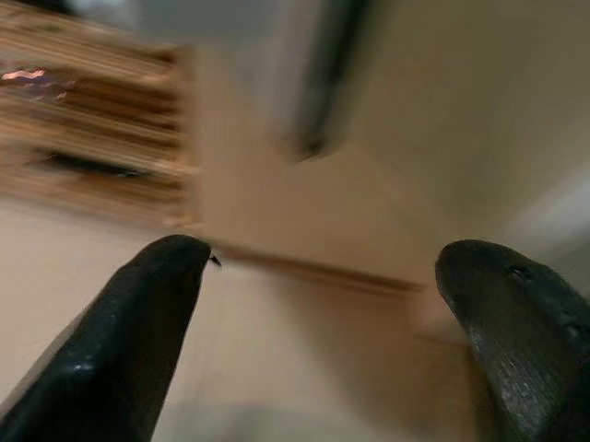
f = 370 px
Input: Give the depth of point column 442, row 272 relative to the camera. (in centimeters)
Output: 10.0 cm.
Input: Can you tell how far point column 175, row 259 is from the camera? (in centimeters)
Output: 7.9 cm.
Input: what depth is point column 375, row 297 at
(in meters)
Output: 0.905 m.
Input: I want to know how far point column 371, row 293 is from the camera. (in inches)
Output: 35.8 in.
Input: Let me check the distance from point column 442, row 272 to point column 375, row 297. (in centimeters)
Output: 83.9 cm.
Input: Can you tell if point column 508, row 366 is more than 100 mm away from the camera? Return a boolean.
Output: False
